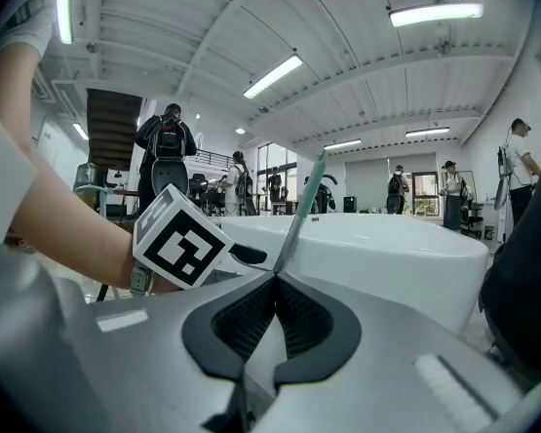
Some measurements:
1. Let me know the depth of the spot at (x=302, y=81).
Around 2.00 metres.
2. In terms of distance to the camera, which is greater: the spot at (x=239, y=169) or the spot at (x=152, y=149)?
The spot at (x=239, y=169).
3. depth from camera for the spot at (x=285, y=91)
Around 2.31 metres.
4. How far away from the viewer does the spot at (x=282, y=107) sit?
Around 2.64 metres.
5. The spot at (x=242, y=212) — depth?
Around 2.47 metres.
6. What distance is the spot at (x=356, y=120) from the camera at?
Around 2.99 metres.
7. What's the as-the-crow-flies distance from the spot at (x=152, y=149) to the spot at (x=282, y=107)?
Around 2.66 metres.
